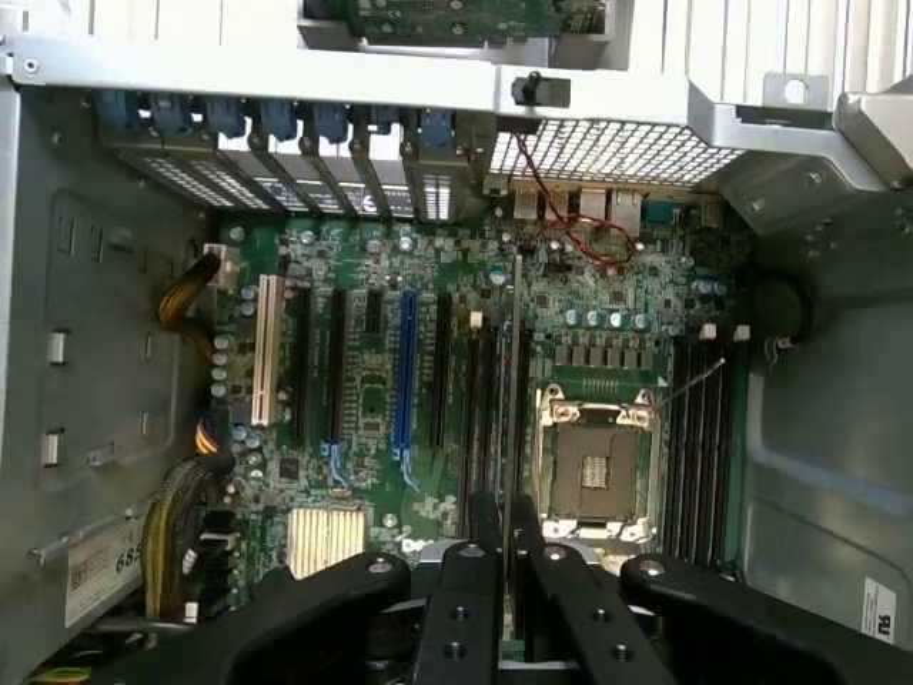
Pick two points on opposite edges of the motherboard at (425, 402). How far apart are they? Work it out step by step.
True span ≈ 27.6 cm
Endpoints: (210, 410), (673, 393)
Span in pixels = √((673 − 210)² + (410 − 393)²) = 463 px
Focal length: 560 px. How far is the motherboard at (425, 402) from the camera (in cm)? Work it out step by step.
Distance from the camera = focal length × true span ÷ span in pixels = 560 × 27.6 ÷ 463 = 33.4 cm
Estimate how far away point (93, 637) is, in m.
0.261
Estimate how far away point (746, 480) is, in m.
0.337
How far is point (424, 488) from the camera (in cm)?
33.6
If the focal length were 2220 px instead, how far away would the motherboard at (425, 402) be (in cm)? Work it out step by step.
Distance from the camera = focal length × true span ÷ span in pixels = 2220 × 27.6 ÷ 463 = 132.3 cm
